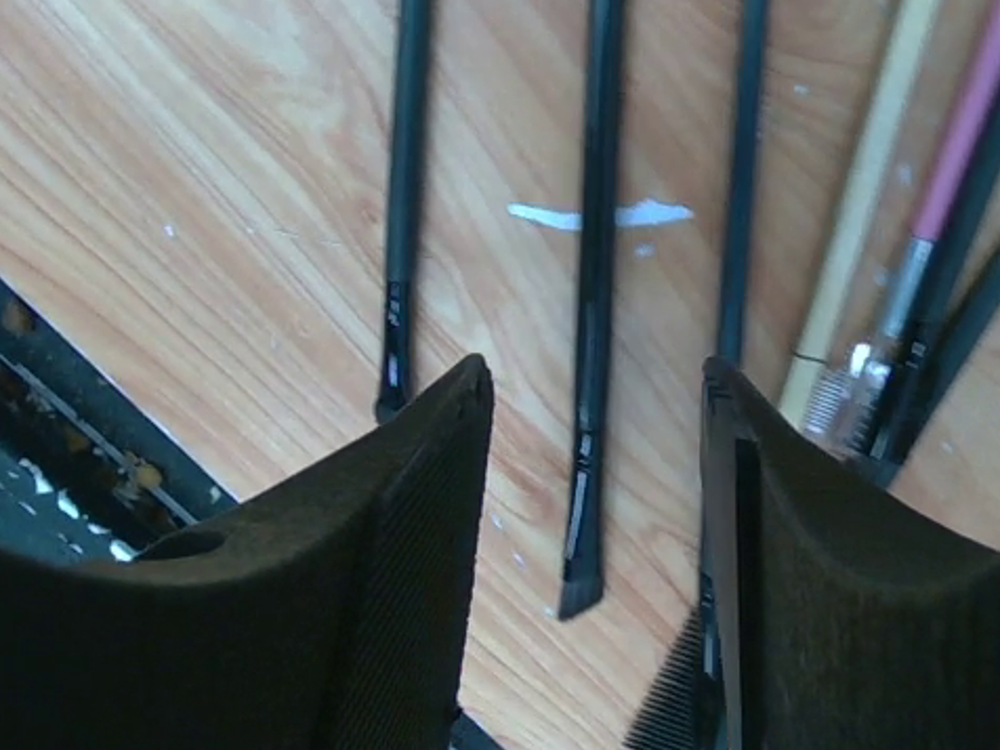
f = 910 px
Operator: Would nudging the thin black brush located at (900, 400) leftward in the camera's view give it more room from the glossy black brush located at (585, 557)?
Robot: no
Operator: To start with the leftmost of the two items in the image, which should the arm pick up, the glossy black brush located at (585, 557) or the thin black brush located at (900, 400)?
Robot: the glossy black brush
